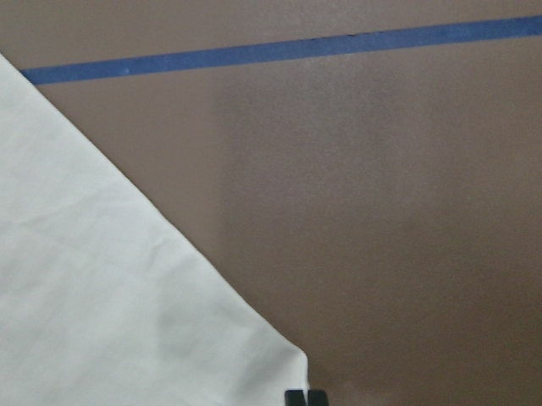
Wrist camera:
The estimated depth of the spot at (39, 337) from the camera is 18.8 centimetres.
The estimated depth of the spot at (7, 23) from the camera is 22.4 centimetres.
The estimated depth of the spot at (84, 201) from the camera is 19.7 centimetres.
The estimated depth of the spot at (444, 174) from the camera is 17.6 centimetres.
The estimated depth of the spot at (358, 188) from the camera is 18.0 centimetres.
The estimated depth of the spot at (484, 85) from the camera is 18.0 centimetres.
